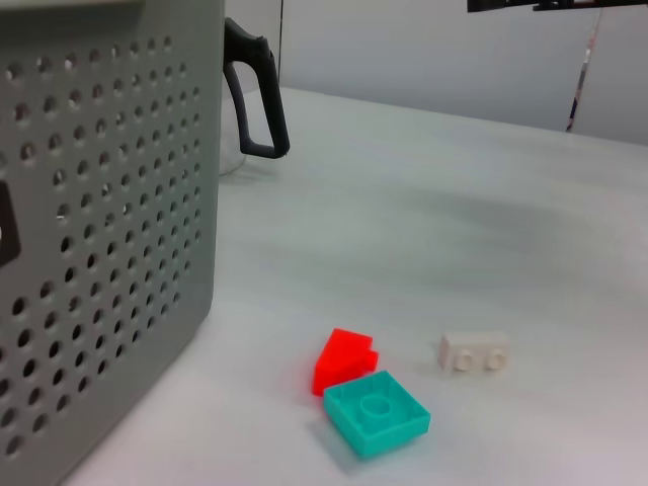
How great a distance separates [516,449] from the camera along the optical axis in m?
0.251

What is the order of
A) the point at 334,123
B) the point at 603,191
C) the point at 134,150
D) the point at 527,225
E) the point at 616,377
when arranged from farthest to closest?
the point at 334,123 > the point at 603,191 > the point at 527,225 > the point at 616,377 > the point at 134,150

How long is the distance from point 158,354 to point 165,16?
131mm

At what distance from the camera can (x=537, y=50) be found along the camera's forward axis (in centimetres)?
76.7

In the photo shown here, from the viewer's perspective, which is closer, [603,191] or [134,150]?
[134,150]

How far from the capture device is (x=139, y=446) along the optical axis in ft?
0.776

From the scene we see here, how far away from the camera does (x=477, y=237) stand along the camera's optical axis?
0.441 m

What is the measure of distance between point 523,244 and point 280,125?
206mm

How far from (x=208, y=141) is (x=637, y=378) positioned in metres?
0.232

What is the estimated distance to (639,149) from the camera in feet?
2.292

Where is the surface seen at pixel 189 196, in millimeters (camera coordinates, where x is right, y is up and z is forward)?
(-52, 21, 252)

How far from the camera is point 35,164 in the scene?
16.5 centimetres

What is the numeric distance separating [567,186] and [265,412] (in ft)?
1.340

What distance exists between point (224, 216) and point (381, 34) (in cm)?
48.1

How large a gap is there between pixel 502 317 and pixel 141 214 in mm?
213

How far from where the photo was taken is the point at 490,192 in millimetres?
528

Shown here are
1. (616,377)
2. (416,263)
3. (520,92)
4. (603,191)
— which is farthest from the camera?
(520,92)

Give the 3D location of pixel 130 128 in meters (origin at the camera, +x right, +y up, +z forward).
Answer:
(-0.061, 0.039, 0.202)

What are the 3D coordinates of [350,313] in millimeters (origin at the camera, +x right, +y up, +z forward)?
(18, -36, 335)

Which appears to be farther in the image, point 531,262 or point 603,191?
point 603,191

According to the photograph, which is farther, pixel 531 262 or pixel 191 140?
pixel 531 262

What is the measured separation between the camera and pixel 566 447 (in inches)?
10.01

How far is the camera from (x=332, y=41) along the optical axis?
0.840m
